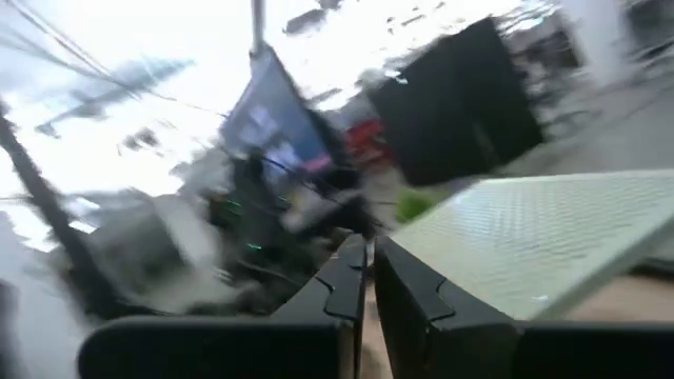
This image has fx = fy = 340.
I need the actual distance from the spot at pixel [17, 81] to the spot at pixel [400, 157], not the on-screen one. about 4.61 m
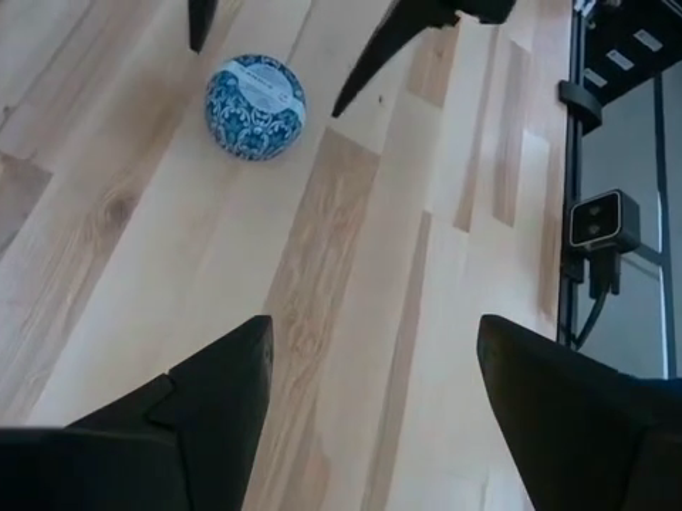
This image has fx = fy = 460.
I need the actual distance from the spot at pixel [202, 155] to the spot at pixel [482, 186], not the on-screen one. about 0.24 m
